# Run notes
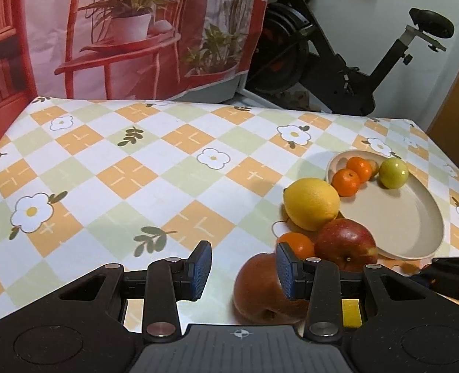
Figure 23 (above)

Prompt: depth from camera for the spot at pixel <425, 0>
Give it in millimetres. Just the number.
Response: 872

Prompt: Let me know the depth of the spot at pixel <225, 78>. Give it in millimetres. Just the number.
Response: 1210

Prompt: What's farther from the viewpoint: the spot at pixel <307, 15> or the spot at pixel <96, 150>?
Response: spot at pixel <307, 15>

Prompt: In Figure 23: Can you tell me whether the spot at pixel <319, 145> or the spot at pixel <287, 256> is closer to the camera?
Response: spot at pixel <287, 256>

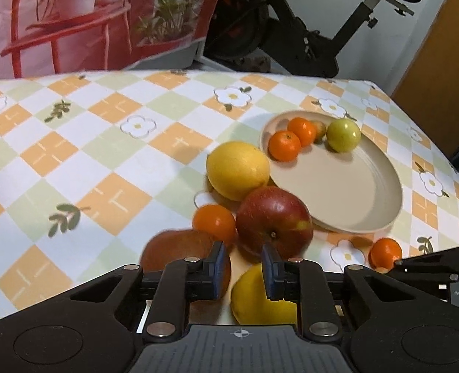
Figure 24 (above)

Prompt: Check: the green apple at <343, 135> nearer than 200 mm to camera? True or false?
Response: false

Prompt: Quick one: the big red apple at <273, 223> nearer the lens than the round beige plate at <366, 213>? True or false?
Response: true

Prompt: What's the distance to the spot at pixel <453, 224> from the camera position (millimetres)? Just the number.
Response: 327

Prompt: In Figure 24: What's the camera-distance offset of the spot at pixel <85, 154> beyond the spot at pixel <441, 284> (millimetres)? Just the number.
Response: 128

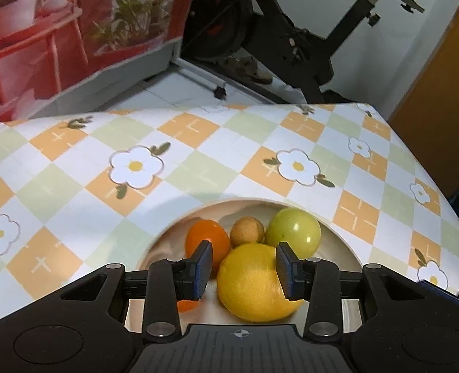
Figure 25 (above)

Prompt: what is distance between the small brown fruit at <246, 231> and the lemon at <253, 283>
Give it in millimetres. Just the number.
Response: 59

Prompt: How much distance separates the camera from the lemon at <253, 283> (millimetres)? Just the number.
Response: 163

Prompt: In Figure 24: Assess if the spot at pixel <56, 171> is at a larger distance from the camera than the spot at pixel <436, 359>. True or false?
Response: true

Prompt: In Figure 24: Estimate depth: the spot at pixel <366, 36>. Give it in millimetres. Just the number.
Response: 1152

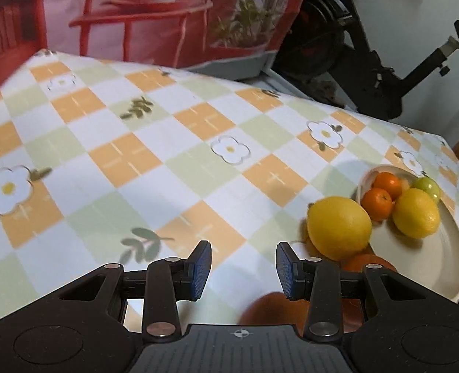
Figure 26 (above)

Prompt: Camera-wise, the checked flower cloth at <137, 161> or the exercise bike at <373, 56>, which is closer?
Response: checked flower cloth

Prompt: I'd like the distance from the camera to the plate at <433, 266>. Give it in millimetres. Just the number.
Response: 269

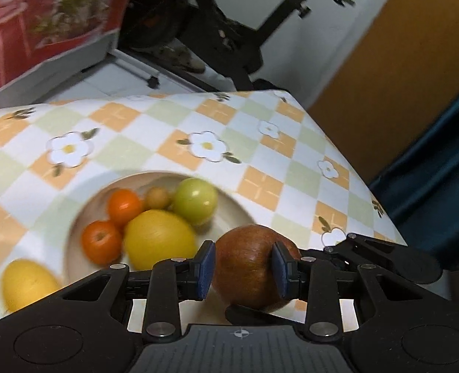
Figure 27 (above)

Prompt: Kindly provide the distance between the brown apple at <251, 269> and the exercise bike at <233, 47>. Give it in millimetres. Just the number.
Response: 1074

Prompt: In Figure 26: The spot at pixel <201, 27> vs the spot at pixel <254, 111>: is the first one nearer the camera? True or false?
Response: false

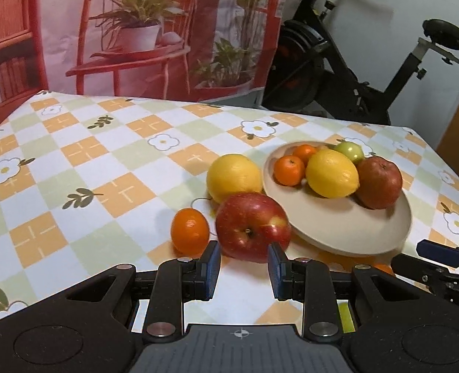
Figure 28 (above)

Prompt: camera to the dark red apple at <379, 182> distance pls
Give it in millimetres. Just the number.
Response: 291

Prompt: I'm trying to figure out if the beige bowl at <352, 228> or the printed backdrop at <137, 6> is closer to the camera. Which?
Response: beige bowl

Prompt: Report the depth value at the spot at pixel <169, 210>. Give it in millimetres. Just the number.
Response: 286

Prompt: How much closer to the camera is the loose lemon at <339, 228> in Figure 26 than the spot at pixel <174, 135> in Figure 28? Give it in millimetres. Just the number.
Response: 179

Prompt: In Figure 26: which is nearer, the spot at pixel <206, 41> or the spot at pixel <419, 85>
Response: spot at pixel <206, 41>

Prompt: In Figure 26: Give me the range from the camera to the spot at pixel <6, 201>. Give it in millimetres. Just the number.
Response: 193

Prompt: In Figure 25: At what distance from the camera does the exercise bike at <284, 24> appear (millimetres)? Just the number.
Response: 810

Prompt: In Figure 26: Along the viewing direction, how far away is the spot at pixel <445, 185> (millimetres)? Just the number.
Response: 393

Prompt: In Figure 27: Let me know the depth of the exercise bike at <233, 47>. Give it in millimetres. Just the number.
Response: 1031

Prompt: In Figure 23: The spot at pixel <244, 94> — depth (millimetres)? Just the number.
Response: 1420

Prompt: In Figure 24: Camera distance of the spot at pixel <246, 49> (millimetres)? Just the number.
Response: 1273

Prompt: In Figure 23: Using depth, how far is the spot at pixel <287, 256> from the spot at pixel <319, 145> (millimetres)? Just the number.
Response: 344

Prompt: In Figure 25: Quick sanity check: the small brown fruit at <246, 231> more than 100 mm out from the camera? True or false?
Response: true

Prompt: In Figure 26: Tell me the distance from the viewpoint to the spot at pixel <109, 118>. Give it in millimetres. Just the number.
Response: 287

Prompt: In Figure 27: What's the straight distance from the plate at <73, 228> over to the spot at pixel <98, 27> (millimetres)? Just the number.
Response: 1022

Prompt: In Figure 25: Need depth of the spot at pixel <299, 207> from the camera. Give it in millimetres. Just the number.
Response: 281

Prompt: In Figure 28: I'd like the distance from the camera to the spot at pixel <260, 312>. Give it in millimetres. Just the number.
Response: 212

